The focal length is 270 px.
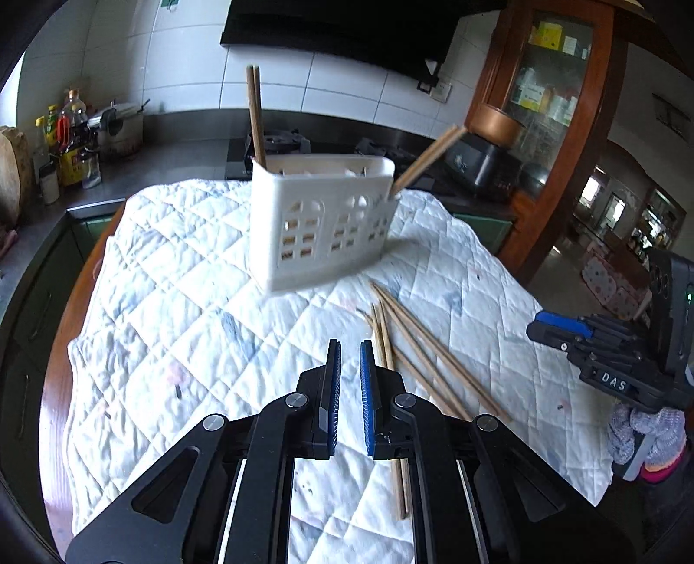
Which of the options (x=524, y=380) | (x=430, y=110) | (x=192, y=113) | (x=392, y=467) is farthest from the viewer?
(x=430, y=110)

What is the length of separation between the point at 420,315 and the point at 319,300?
134 millimetres

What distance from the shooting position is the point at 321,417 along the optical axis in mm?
76

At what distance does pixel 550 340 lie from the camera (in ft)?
0.564

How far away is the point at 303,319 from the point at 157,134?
1002 millimetres

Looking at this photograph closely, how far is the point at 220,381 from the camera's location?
0.212 metres

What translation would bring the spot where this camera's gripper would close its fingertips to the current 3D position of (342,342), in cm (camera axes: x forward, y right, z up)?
(15.1, -0.8, -3.1)

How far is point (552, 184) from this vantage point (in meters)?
0.833

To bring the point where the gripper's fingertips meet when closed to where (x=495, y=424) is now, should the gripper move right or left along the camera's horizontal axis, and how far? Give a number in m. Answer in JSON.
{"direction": "right", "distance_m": 0.044}

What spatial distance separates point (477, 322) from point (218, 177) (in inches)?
25.10

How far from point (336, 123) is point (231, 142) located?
444 millimetres

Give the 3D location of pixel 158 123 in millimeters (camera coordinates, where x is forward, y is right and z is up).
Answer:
(682, -727, 595)

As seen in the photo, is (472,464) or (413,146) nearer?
(472,464)

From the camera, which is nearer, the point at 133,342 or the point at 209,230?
the point at 133,342

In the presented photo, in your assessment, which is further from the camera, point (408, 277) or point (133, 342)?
point (408, 277)

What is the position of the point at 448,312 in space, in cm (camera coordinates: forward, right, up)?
(36.0, 13.9, -4.4)

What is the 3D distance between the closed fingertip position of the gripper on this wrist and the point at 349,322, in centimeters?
17.5

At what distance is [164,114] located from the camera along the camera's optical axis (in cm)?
67.4

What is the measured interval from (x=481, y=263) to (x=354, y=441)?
1.402 feet

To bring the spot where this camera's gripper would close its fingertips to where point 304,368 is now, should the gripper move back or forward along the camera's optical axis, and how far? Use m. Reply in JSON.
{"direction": "forward", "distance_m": 0.116}

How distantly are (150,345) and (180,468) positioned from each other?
0.229 metres

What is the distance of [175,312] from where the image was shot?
0.821 feet

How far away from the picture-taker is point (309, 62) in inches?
30.54

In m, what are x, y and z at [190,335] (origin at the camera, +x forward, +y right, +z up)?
(0.237, -0.165, -0.056)

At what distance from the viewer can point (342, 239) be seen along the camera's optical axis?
1.034ft

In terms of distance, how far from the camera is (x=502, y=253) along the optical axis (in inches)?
44.13

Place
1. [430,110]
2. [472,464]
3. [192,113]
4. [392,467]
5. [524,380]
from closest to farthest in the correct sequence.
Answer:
1. [472,464]
2. [392,467]
3. [524,380]
4. [192,113]
5. [430,110]
